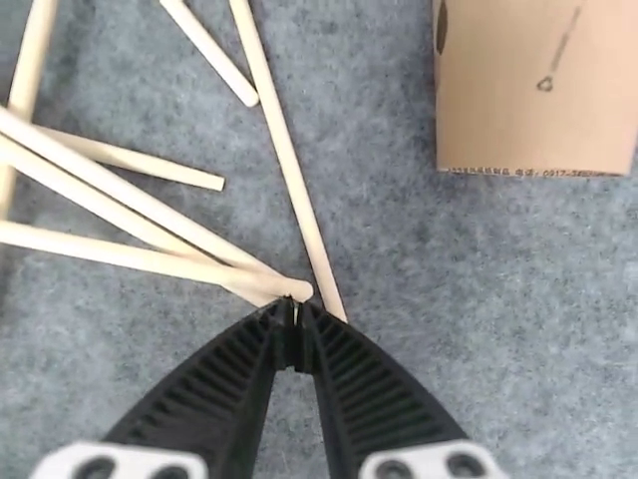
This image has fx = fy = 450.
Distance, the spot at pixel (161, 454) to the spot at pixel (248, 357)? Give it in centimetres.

3.2 cm.

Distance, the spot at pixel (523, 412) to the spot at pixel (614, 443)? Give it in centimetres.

4.6 cm.

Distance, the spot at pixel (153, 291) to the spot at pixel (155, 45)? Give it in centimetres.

7.8 cm.

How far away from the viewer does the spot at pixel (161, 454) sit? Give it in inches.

2.9 in.

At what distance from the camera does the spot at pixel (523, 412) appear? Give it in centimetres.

17.2 cm.

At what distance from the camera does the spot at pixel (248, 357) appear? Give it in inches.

4.1 in.

